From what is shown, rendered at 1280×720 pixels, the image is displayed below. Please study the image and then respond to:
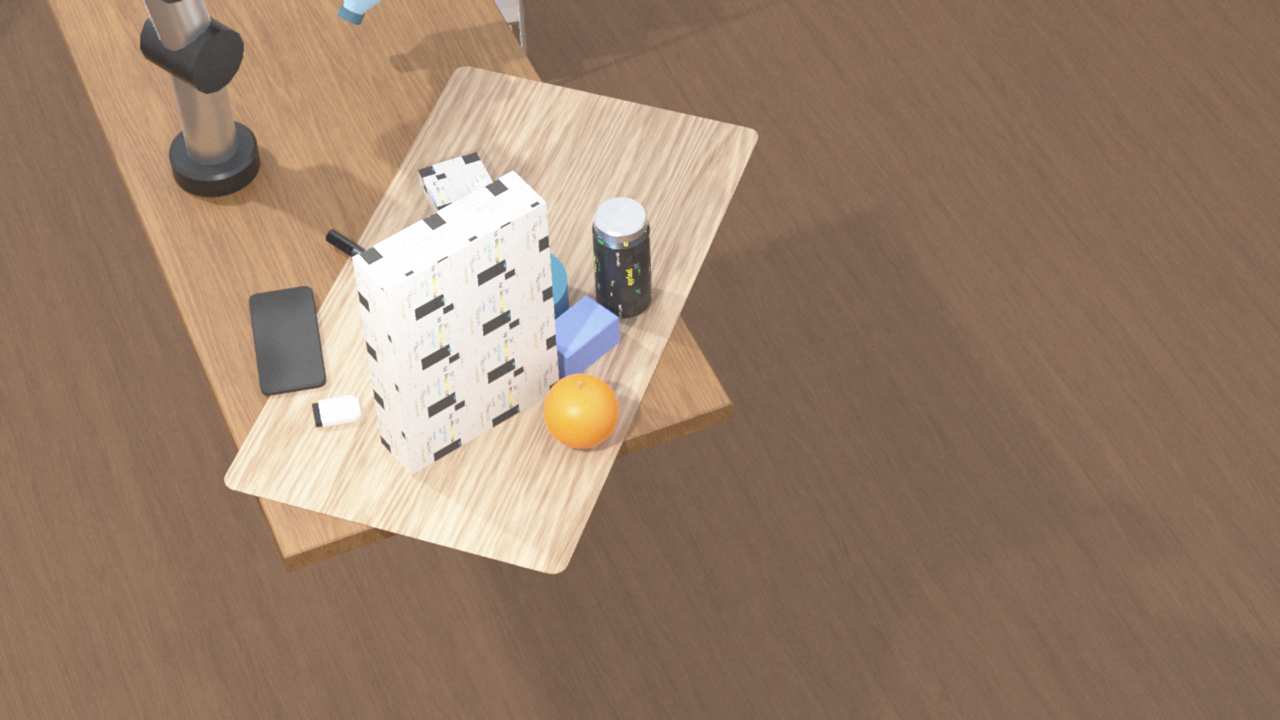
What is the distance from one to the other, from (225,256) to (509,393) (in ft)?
1.360

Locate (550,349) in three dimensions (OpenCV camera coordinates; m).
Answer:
(-0.094, -0.011, 2.787)

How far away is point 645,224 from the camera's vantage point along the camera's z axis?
281.9 centimetres

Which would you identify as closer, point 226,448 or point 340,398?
point 340,398

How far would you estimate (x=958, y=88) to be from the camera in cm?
440.3

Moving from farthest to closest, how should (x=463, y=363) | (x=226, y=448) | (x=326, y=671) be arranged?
(x=226, y=448)
(x=326, y=671)
(x=463, y=363)

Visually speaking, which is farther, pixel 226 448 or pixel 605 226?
pixel 226 448

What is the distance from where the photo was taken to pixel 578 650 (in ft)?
12.061

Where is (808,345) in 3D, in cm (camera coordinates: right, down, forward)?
(25.8, -2.2, 403.7)

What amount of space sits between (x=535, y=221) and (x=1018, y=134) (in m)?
1.855

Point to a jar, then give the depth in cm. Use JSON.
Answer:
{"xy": [622, 257], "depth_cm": 282.7}

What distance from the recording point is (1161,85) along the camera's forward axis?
4.396 m

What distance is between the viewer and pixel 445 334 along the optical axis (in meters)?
2.657

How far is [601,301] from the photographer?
289.7cm

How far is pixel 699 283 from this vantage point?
4.127 m

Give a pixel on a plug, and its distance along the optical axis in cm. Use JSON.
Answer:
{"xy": [336, 411], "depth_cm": 281.6}

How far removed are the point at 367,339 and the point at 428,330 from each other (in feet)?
0.240

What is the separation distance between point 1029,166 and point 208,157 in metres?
1.686

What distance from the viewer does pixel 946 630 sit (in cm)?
368.3
